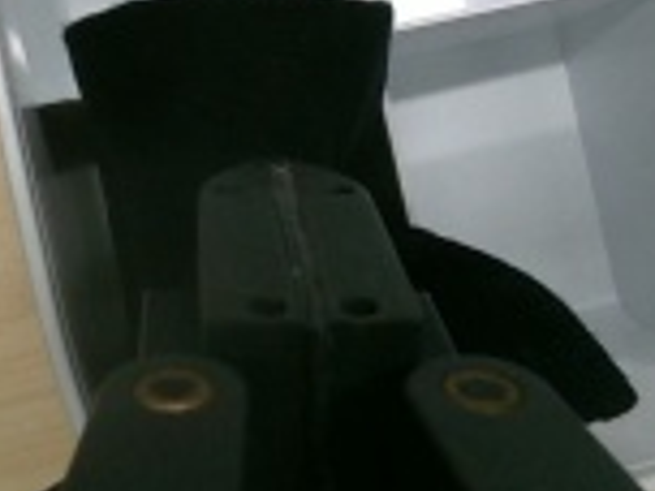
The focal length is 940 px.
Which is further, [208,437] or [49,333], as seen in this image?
[49,333]

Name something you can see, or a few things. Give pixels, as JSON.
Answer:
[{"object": "black cloth", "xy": [234, 71]}]

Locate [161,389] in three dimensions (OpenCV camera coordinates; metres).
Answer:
(-0.013, 0.011, 0.071)

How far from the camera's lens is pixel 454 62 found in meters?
0.22

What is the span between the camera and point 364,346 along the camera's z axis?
0.08 m

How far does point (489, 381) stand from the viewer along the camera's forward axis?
0.251ft

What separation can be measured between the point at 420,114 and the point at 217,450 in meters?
0.17

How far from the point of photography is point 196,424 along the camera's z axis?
0.07 m

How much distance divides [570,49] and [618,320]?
0.209 feet

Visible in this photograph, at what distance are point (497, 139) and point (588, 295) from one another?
42 mm

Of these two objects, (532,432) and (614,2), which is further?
(614,2)

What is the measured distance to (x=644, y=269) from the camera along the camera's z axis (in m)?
0.22

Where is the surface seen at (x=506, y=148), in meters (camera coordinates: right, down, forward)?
(0.041, -0.023, 0.227)

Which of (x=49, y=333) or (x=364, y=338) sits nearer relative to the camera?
(x=364, y=338)

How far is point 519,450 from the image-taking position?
0.221 feet

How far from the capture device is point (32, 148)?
0.14m

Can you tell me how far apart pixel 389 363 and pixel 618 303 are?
0.16m

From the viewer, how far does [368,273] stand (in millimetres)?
86
